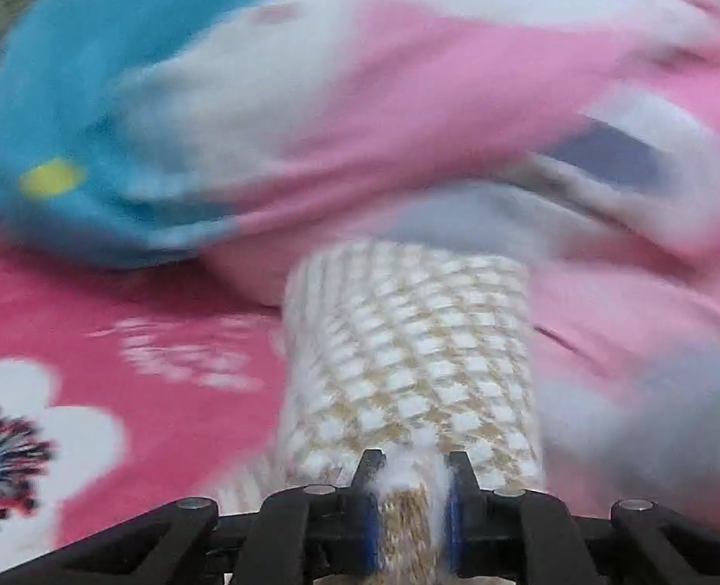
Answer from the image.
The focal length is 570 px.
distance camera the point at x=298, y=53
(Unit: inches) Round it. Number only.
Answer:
16
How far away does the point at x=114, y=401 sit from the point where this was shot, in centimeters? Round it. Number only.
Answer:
41
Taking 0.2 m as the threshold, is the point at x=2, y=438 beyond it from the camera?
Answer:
yes
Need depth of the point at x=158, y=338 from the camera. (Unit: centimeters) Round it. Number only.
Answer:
48
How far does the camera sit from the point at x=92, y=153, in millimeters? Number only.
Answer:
499
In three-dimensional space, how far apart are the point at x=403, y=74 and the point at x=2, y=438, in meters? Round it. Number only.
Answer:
0.40
